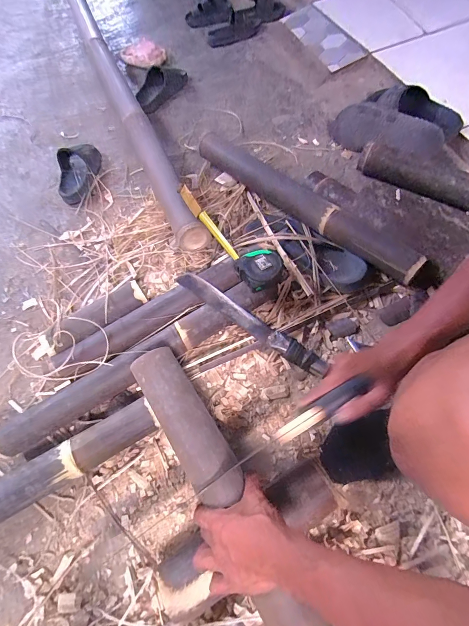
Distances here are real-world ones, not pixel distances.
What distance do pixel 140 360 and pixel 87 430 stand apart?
0.152 meters

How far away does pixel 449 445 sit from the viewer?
155 millimetres

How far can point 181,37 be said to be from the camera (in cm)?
125.6

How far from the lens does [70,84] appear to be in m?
1.162

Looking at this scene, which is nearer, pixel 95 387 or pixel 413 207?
pixel 95 387

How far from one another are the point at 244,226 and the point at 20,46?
52.34 inches

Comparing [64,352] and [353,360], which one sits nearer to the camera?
[353,360]

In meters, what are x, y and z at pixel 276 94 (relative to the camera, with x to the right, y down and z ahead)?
(0.132, -0.690, 1.014)

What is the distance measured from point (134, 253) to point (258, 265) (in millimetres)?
306

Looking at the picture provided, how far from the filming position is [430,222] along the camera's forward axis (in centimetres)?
72.0

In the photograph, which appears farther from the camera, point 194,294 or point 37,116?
point 37,116

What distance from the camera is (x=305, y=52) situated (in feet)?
3.446

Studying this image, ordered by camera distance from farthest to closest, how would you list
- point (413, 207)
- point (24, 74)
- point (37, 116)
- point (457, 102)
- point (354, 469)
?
point (24, 74) > point (37, 116) > point (457, 102) > point (413, 207) > point (354, 469)

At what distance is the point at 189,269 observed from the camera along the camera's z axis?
2.388 ft

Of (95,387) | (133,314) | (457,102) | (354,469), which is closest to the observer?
(354,469)

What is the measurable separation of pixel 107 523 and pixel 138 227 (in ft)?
2.028

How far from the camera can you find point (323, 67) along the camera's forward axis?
39.25 inches

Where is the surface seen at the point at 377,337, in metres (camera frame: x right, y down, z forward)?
(0.275, 0.047, 0.615)

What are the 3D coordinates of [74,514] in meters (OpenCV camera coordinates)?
(-0.265, 0.334, 0.532)

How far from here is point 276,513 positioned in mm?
401

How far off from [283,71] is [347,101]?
0.254 metres

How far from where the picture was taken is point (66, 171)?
880 mm

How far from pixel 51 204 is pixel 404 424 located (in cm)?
98.5
